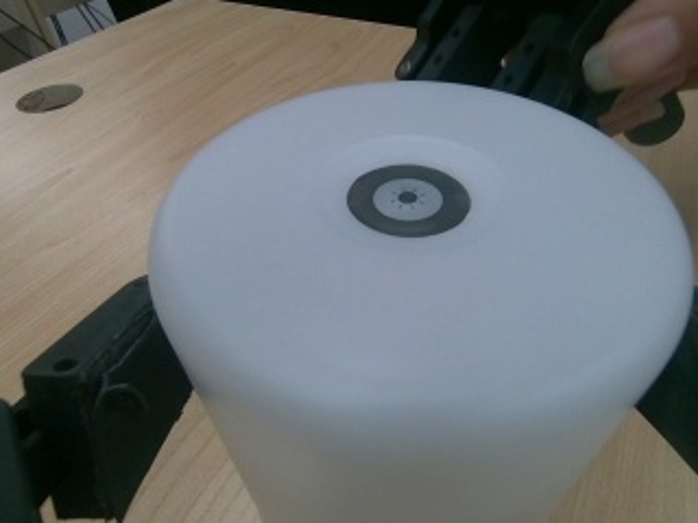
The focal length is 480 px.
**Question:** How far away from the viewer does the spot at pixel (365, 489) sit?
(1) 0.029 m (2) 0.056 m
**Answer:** 2

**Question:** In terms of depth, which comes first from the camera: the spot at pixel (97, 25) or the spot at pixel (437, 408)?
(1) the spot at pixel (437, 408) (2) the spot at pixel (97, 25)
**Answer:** 1

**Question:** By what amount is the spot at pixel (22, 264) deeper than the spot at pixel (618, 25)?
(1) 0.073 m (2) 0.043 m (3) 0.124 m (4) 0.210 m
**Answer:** 3

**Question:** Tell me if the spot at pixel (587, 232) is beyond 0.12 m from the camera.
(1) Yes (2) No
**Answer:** 2

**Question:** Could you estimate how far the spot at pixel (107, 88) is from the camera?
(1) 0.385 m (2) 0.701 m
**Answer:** 1

